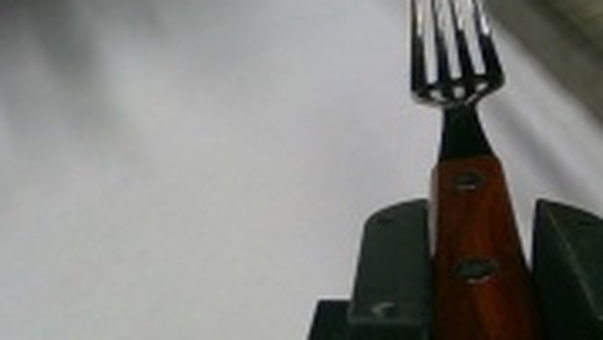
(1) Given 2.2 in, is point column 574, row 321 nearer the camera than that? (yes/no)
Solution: No.
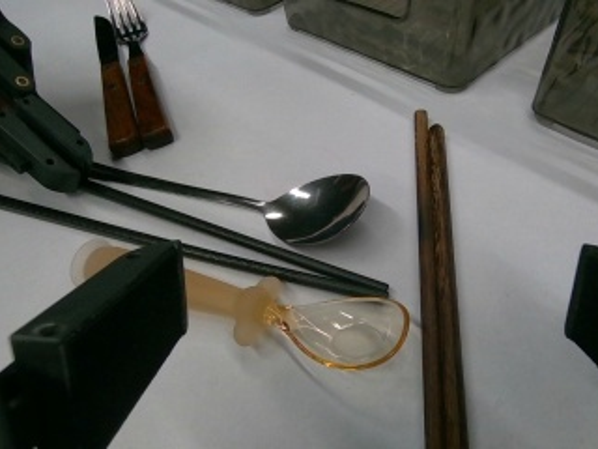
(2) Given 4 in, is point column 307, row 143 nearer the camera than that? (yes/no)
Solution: No.
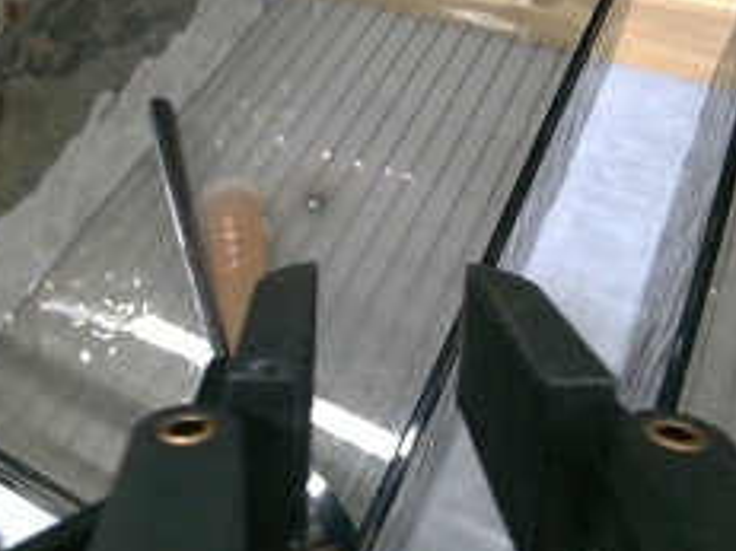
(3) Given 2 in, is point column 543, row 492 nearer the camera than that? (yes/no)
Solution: No.
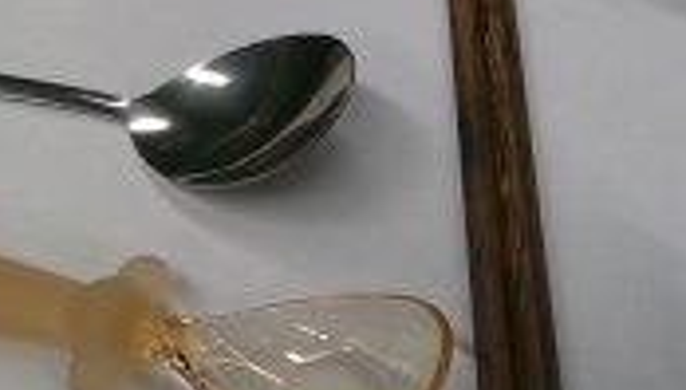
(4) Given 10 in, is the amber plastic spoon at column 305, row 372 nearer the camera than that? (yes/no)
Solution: Yes.
